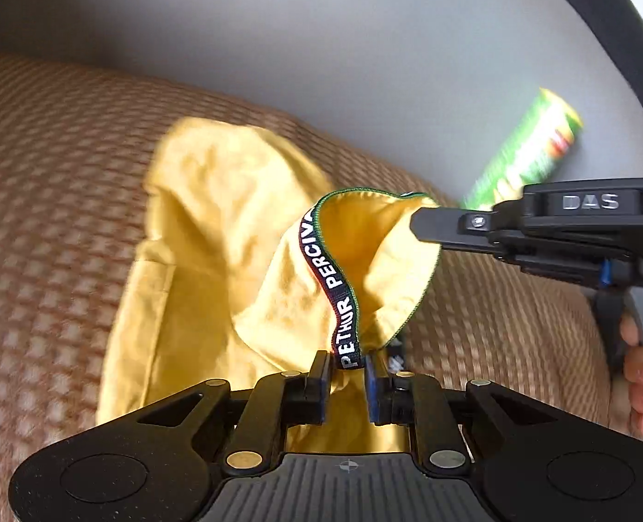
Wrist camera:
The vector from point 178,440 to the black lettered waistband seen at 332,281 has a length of 9.6 centimetres.
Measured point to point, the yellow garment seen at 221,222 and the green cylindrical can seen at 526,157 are 36.8 centimetres apart.
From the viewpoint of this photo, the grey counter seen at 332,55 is 35.5 centimetres away.
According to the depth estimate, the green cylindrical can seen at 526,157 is 36.3 centimetres from the camera.
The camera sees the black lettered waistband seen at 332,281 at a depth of 14.6 centimetres.
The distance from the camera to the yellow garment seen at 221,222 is 20.6 centimetres.
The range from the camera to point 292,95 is 37.9 centimetres.
